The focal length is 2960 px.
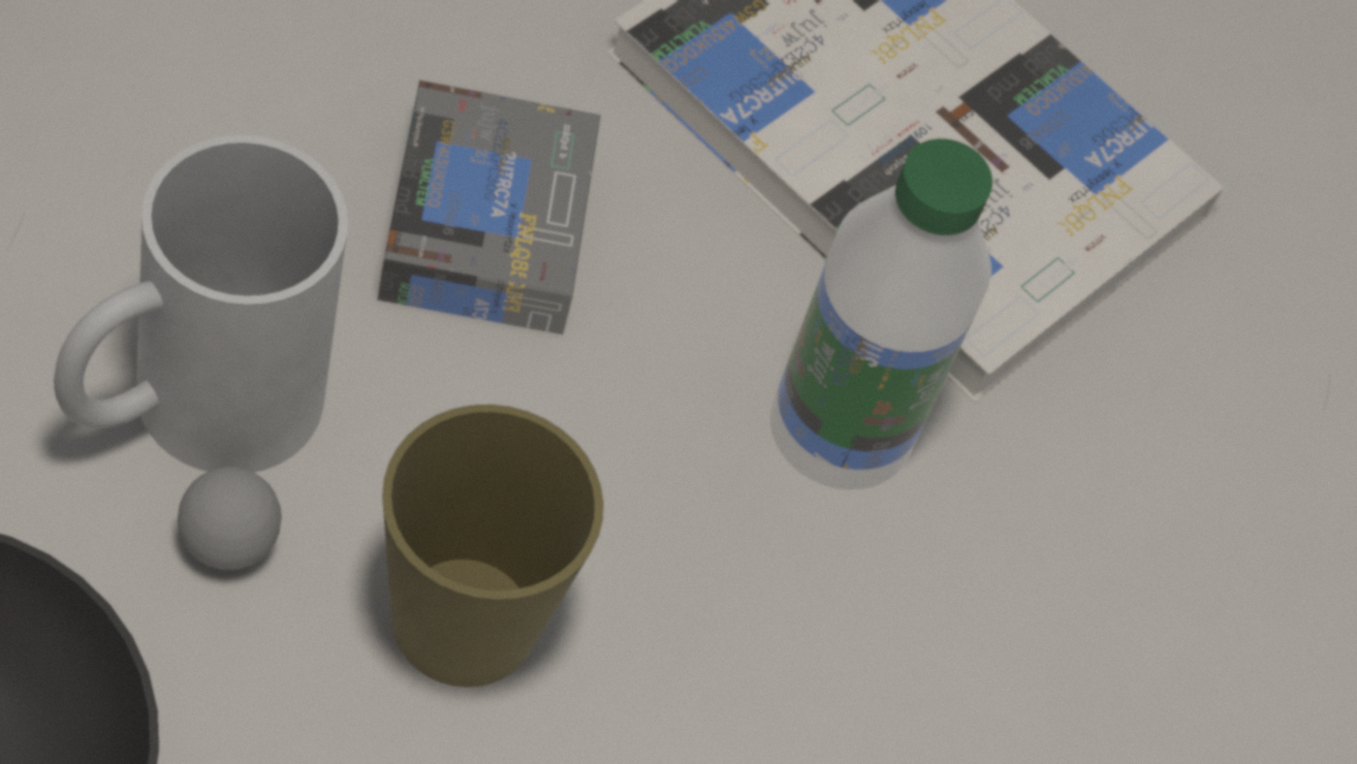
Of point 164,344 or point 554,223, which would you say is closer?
point 164,344

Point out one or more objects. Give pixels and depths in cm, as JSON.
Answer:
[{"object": "bottle", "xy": [886, 321], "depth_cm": 99.3}, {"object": "box", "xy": [489, 207], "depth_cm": 109.1}]

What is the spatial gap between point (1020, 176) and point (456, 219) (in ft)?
0.737

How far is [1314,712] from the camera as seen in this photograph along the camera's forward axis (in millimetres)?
1071

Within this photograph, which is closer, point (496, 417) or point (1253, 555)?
point (496, 417)

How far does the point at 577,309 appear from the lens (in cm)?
110.8

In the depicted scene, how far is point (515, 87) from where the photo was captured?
115.7 cm

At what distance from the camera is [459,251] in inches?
42.48

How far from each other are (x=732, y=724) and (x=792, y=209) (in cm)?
21.7

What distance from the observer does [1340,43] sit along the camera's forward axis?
124.3 cm

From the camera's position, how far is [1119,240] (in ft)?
3.745

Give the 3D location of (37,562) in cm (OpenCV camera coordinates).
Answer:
(-21.2, 6.0, 97.6)

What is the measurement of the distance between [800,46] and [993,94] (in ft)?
0.258

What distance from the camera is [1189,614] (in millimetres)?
1084

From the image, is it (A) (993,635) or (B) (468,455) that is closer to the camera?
(B) (468,455)

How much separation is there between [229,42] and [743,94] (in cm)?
20.0

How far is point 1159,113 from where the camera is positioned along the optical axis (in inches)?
47.49

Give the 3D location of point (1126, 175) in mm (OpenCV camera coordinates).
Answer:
(176, -81, 1159)
